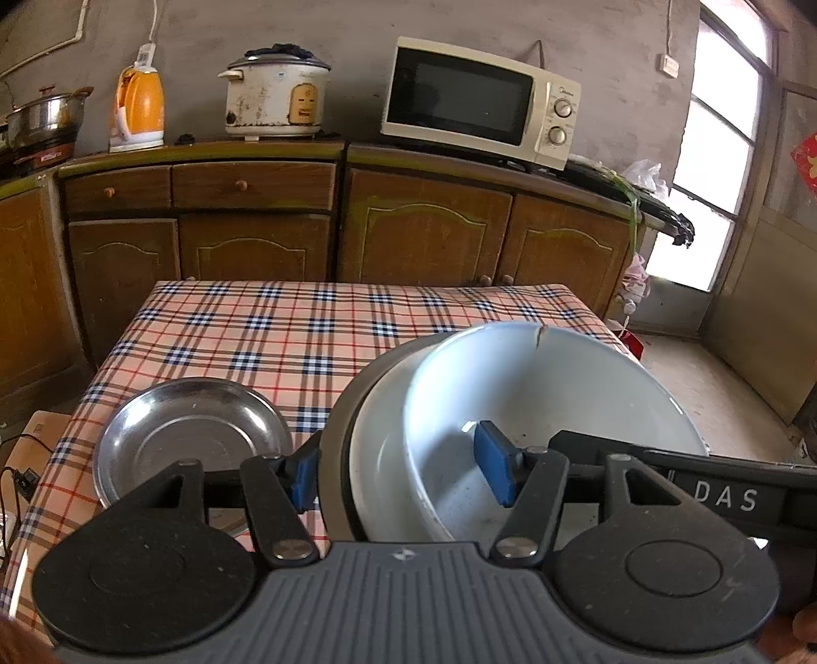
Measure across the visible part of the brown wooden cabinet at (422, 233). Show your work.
Physical span ≈ 35.9 cm
Edge pixels: (344, 224), (503, 243)
Apparent span = √((503 - 344)² + (243 - 224)²) = 160 px
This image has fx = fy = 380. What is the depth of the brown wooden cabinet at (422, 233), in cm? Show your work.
Depth = focal length · physical span / apparent span = 380 · 35.9 / 160 = 85.3 cm
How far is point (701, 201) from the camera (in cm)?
145.7
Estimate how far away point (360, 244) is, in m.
0.808
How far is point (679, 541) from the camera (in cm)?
5.1
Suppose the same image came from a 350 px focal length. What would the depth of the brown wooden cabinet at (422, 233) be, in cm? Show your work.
Depth = focal length · physical span / apparent span = 350 · 35.9 / 160 = 78.5 cm
